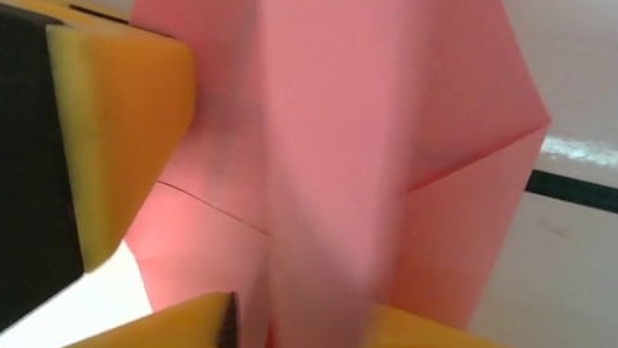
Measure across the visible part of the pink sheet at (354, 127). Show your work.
Actual size ≈ 6.1 cm
Endpoints: (193, 125), (543, 131)
Apparent size = √((543 − 193)² + (131 − 125)²) = 350 px
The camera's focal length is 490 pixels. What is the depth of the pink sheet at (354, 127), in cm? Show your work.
Distance = focal length × actual size / apparent size = 490 × 6.1 / 350 = 8.5 cm
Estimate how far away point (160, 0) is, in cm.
9.8
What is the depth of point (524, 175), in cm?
8.2
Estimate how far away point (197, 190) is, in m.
0.096
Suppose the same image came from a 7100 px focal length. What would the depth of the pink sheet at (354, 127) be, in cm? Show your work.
Distance = focal length × actual size / apparent size = 7100 × 6.1 / 350 = 123.7 cm
